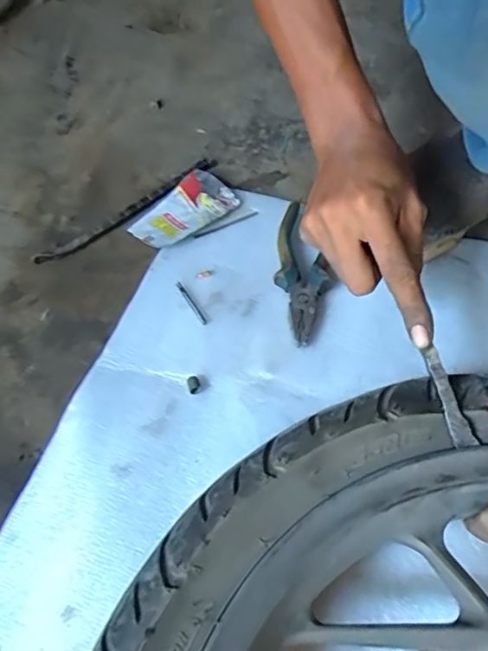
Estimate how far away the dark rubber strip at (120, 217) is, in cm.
54.9
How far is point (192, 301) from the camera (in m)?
0.471
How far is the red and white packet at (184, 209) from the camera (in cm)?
54.1
